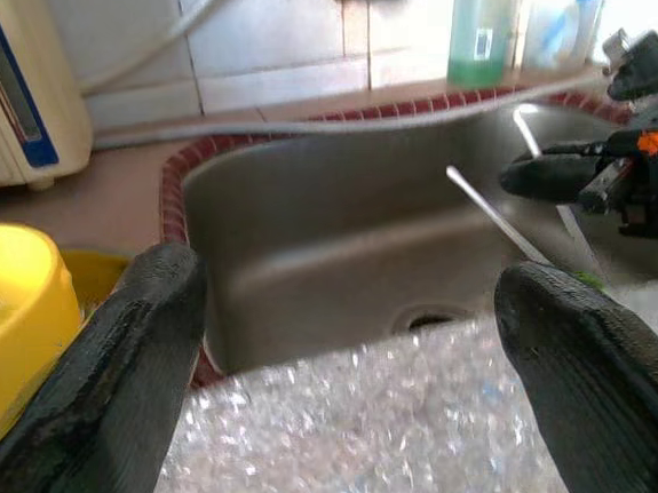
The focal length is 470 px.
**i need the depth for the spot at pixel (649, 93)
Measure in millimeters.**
273

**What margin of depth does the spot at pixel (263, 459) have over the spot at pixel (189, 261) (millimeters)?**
25

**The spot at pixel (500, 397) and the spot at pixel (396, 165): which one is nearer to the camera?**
spot at pixel (500, 397)

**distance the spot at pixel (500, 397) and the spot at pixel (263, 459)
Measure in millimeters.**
68

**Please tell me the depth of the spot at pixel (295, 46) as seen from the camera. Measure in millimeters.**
486

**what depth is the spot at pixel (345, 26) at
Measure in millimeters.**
495

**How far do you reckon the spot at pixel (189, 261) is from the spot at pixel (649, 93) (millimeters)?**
297

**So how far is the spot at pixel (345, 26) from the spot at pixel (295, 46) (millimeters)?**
58

